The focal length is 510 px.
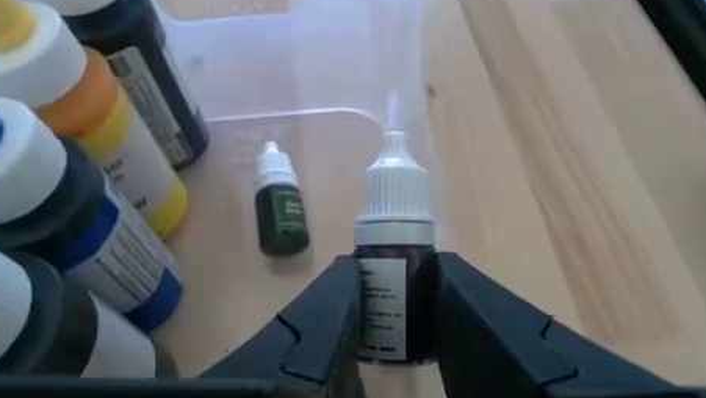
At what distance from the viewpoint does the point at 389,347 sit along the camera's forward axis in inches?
3.87

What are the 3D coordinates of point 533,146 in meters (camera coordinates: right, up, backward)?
(0.080, 0.024, -0.230)

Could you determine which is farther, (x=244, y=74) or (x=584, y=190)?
(x=244, y=74)

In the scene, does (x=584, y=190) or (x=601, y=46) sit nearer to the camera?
(x=584, y=190)

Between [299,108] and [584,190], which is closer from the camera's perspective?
[584,190]

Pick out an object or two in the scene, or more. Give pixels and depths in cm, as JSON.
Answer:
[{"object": "tiny dark-red dropper bottle", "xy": [393, 270], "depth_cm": 10.0}, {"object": "white cap", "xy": [393, 191], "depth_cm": 10.6}]

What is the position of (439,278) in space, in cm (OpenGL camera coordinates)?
(1.6, -1.4, -9.4)

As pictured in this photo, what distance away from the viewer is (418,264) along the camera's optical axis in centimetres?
10.1

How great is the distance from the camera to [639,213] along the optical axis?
0.693 feet

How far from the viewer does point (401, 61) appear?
0.851 ft

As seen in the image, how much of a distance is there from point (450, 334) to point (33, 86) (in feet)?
0.395

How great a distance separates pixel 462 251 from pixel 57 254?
0.142 m

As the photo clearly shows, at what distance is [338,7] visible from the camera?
0.283 meters

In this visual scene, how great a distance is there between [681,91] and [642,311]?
0.388 ft

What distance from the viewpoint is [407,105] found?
9.61 inches

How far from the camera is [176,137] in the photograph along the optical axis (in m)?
0.202

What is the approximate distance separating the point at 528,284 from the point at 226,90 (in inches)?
6.54

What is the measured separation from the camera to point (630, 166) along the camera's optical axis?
22.3cm
